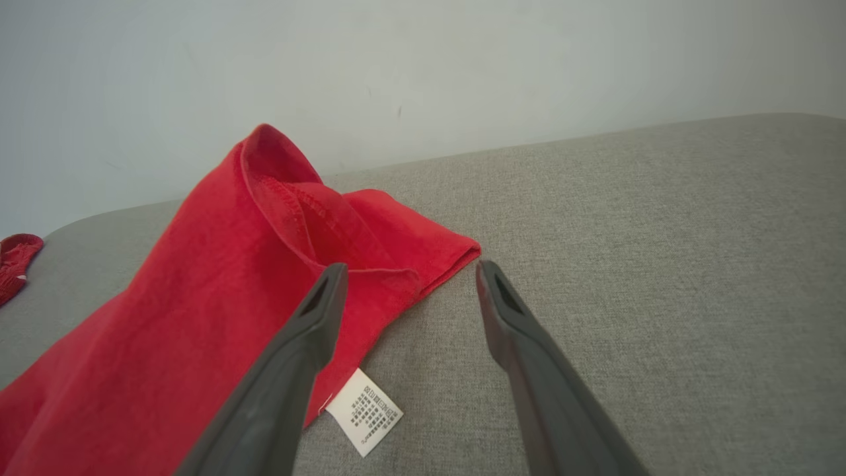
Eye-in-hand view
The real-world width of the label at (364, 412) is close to 3.0 centimeters.
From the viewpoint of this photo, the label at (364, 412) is 14.8 centimeters away.
